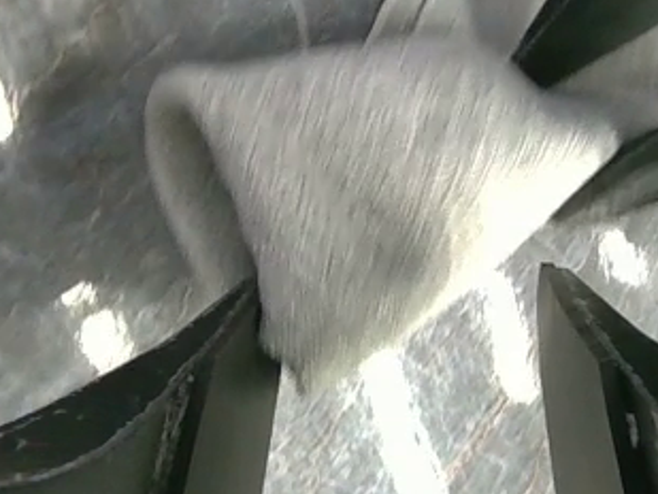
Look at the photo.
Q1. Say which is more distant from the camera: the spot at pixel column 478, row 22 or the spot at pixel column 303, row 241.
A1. the spot at pixel column 478, row 22

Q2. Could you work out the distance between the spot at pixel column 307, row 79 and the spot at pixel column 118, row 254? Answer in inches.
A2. 1.9 in

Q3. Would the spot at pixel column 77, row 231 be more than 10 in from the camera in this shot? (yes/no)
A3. no

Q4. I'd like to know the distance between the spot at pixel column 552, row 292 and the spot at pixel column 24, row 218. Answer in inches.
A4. 3.6 in

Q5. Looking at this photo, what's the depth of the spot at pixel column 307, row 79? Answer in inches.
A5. 6.3 in

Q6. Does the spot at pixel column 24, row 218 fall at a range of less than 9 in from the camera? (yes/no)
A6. yes

